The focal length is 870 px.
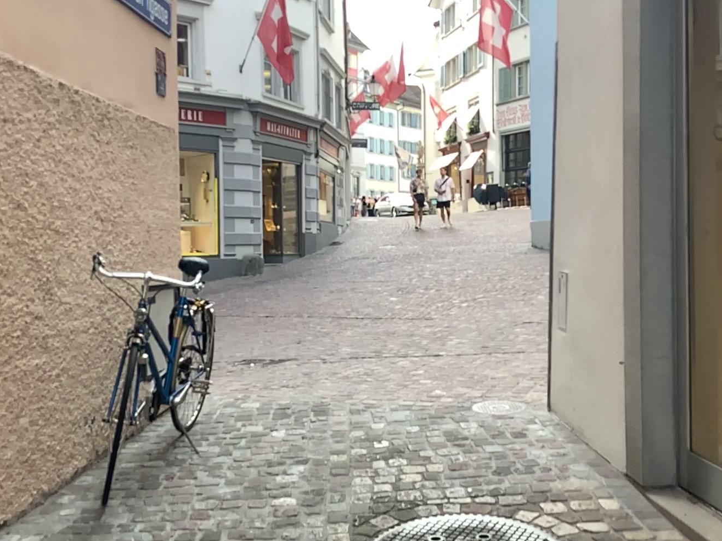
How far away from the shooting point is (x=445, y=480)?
379cm

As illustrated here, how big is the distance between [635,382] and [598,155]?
1065 mm

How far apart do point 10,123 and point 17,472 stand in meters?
1.37

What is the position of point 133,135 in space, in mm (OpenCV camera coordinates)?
(-1224, -727, 4680)

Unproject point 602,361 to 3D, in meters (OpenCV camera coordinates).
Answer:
(1.08, 0.41, 3.91)

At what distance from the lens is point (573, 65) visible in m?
4.35

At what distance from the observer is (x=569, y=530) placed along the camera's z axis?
3.19 m

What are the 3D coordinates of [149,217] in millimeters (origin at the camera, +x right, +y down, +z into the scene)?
(-1195, -300, 4929)

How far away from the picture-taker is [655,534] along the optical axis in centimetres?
308

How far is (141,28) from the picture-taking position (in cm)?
481

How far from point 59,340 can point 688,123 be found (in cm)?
280

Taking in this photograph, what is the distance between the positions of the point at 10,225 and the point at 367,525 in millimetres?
1802

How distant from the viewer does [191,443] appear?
445 cm

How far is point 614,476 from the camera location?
12.1 ft

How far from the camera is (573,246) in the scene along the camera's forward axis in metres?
4.35

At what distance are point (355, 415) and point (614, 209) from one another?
190 cm

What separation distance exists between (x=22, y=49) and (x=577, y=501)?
2.85m

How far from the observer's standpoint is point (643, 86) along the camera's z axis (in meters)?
3.43
